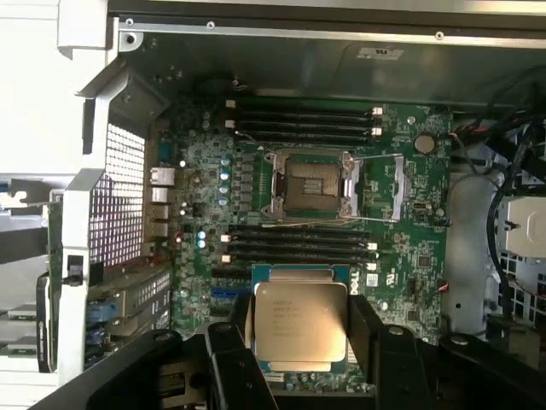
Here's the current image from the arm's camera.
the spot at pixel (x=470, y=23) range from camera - 20.0 centimeters
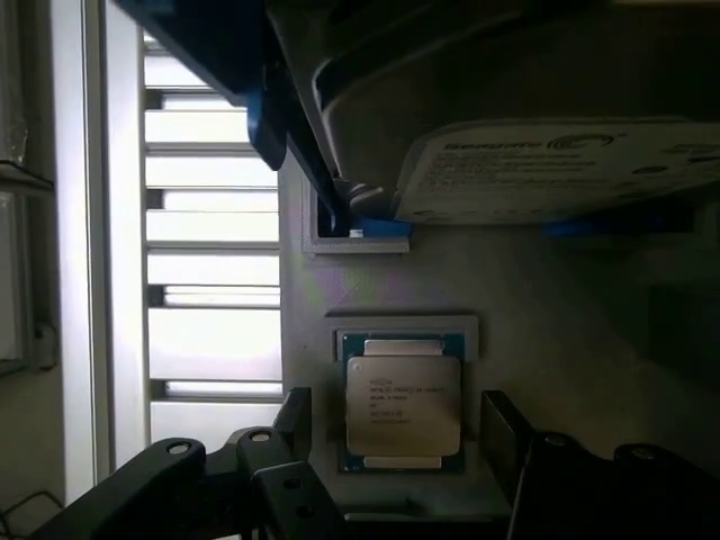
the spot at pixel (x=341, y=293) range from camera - 17.3 centimeters
